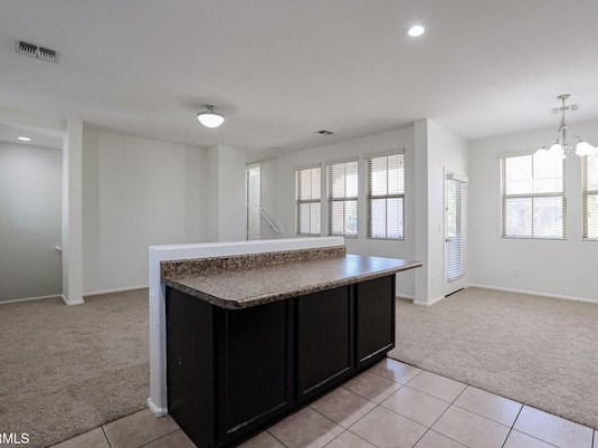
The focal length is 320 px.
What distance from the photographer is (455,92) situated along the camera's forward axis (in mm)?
3545

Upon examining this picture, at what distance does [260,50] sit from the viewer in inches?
106

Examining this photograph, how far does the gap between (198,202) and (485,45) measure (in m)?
5.31

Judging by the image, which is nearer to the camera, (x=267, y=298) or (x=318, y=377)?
(x=267, y=298)

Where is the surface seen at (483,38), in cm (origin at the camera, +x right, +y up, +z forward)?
(143, 144, 247)

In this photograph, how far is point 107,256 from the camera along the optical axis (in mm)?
5325

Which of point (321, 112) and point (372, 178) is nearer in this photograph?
point (321, 112)

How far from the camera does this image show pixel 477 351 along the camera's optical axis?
298 cm

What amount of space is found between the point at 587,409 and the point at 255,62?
3585 millimetres

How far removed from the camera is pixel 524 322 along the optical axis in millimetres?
3768

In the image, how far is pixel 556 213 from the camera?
191 inches

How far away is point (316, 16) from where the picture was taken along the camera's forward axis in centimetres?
222

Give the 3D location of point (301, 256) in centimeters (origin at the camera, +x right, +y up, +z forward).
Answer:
(2, -28, 276)

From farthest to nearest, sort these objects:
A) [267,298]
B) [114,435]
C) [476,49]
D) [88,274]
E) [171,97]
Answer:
[88,274]
[171,97]
[476,49]
[114,435]
[267,298]

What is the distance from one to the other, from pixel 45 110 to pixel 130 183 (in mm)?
1605

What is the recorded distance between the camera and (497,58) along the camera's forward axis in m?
2.78

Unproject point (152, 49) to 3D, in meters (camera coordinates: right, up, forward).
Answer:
(-1.20, 1.44, 2.69)

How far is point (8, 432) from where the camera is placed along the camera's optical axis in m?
1.90

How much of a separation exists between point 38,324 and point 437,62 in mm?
5091

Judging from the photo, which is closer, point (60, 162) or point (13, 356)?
point (13, 356)

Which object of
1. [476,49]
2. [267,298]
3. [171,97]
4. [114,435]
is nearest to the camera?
[267,298]

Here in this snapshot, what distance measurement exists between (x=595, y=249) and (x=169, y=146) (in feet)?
23.0

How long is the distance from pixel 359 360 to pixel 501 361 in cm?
132
